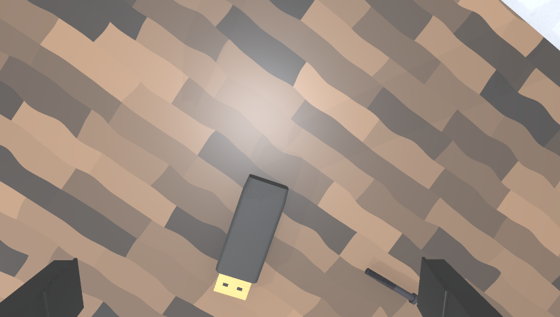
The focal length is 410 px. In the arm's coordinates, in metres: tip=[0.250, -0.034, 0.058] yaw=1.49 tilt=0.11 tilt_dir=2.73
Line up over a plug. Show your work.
Plug: at (249, 236)
Where the gripper would land: (252, 243)
Gap right in the picture ≈ -0.001 m
Gap up in the picture ≈ 0.004 m
Picture right, in the arm's axes = (cos(yaw), sin(yaw)) = (cos(1.49), sin(1.49)) = (0.081, 0.997)
Picture up, in the arm's axes = (-sin(yaw), cos(yaw)) = (-0.997, 0.081)
Move = gap right × picture right + gap up × picture up = -0.001 × (0.081, 0.997) + 0.004 × (-0.997, 0.081) = (-0.004, -0.001) m
Goal = tip + move = (0.250, -0.034) + (-0.004, -0.001) = (0.246, -0.035) m
Length of the move = √((-0.004)² + (-0.001)²) = 0.004 m
Lined up to begin with (within 0.02 m)? 0.004 < 0.02, so yes
